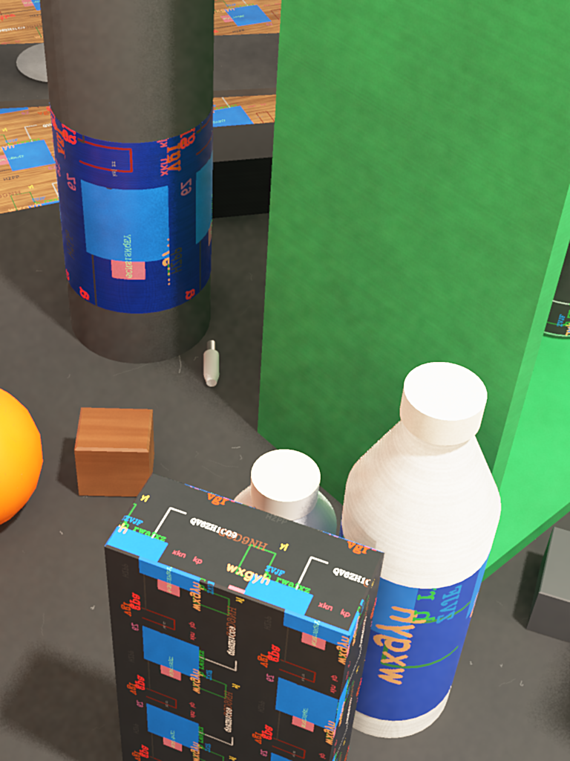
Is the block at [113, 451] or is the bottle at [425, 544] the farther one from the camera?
the block

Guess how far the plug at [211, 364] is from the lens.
about 68.9 centimetres

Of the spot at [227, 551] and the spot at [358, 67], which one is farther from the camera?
the spot at [358, 67]

